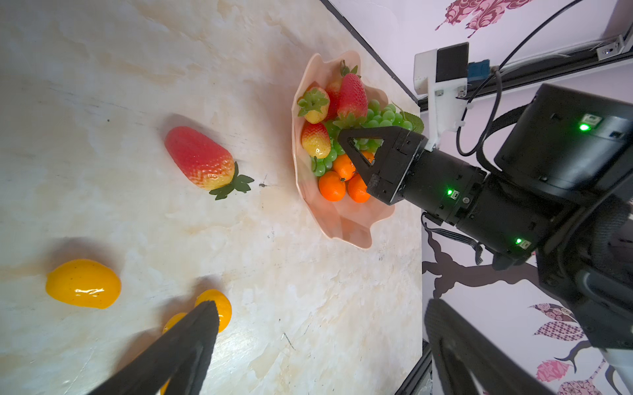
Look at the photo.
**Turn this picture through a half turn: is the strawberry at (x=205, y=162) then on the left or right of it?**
right

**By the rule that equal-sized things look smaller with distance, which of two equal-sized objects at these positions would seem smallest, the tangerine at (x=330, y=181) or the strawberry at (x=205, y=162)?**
the tangerine

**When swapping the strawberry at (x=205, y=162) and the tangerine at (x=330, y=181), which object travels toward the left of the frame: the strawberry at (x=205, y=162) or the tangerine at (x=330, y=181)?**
the tangerine

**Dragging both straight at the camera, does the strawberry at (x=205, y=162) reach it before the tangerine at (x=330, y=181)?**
yes

